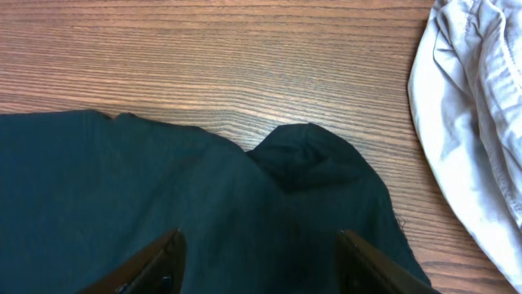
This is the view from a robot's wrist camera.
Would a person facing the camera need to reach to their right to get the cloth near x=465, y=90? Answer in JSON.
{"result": "no"}
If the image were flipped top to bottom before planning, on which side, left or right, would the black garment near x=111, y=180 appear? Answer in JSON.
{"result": "left"}
